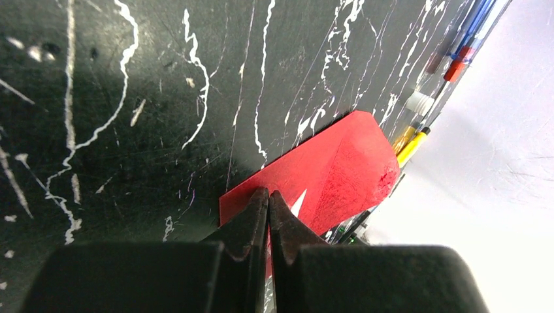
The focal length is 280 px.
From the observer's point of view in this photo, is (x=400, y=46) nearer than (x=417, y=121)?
Yes

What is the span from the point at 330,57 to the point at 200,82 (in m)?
0.07

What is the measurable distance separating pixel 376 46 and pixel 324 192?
124 millimetres

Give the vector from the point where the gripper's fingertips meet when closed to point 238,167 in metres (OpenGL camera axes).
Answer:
(-0.012, 0.014, 0.028)

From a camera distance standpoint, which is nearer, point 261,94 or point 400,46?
point 261,94

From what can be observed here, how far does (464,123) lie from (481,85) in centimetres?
8.3

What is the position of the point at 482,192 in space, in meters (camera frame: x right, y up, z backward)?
(0.469, -0.075, -0.622)

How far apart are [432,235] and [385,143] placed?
66.0 cm

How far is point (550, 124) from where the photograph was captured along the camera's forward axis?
0.51 metres

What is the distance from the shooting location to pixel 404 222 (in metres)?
0.79

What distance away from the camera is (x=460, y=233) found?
0.69 metres

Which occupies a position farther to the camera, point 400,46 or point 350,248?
point 400,46

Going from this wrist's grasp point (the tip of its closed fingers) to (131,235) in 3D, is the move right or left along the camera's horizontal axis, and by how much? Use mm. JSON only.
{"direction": "left", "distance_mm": 45}

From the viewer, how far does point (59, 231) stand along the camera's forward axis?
0.239 ft

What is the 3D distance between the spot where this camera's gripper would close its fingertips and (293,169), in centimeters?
2.2

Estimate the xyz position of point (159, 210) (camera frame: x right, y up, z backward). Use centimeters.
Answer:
(-3.9, -1.8, -9.8)

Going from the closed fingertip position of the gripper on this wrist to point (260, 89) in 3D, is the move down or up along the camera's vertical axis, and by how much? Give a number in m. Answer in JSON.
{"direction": "up", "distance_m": 0.043}

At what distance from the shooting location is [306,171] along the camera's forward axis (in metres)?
0.18

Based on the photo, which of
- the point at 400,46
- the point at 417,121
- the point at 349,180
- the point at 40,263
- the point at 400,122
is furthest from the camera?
the point at 417,121

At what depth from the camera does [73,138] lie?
62 millimetres

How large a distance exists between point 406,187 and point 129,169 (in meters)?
0.78

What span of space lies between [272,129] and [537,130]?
0.64 m

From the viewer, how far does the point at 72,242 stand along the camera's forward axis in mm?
78

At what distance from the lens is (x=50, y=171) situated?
6.2 centimetres

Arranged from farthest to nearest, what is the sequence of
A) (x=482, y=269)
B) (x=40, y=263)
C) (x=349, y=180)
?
(x=482, y=269), (x=349, y=180), (x=40, y=263)

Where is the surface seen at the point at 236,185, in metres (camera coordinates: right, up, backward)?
(-0.016, -0.012, -0.128)

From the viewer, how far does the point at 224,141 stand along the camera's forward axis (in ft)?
0.34
